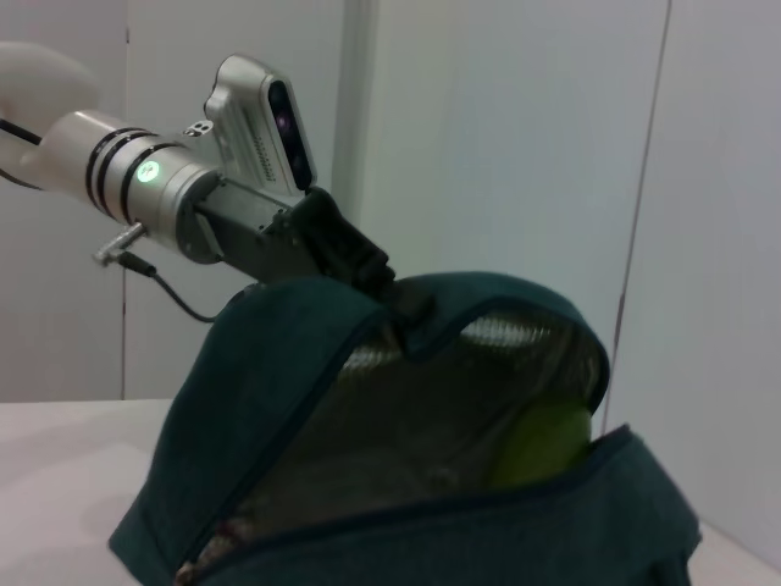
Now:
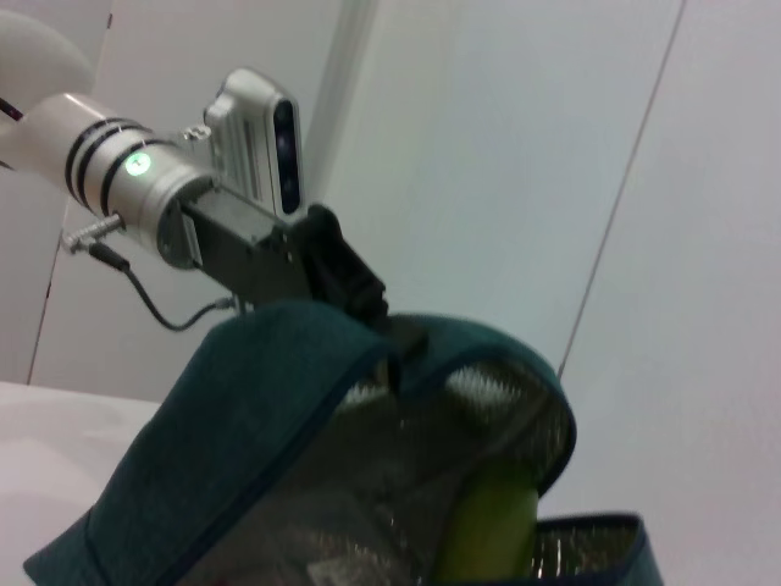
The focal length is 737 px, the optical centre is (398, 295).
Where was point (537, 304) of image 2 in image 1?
[574, 236]
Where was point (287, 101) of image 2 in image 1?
[279, 81]
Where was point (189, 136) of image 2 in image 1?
[193, 132]
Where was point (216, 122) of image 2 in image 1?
[216, 114]
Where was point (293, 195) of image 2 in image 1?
[304, 171]
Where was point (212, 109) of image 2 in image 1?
[210, 101]
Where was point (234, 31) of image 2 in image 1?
[245, 18]
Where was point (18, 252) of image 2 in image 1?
[86, 270]
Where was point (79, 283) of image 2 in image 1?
[147, 290]
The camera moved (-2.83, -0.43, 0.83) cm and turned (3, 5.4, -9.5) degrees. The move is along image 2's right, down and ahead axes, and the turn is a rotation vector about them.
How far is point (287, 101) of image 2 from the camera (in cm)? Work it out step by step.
In image 1: (279, 81)
Lens distortion: small
Corrected for the turn = (279, 81) rotated by (-3, -5.4, 9.5) degrees = (243, 96)
Shift in x = 243 − 287 = -44 px
Pixels from centre = 243 − 398 = -155 px
Depth = (focal length × move right − pixels from centre × move ahead) ÷ shift = (737 × (-2.83) − (-155) × 0.83) ÷ (-44) = (-2085.71 − (-128.65)) ÷ (-44) = -1957.06 ÷ (-44) = 44.5 cm
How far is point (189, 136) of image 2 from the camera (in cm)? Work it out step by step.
In image 1: (193, 132)
Lens distortion: small
Corrected for the turn = (193, 132) rotated by (-3, -5.4, 9.5) degrees = (147, 130)
Shift in x = 147 − 189 = -42 px
Pixels from centre = 147 − 398 = -251 px
Depth = (focal length × move right − pixels from centre × move ahead) ÷ shift = (737 × (-2.83) − (-251) × 0.83) ÷ (-42) = (-2085.71 − (-208.33)) ÷ (-42) = -1877.38 ÷ (-42) = 44.7 cm
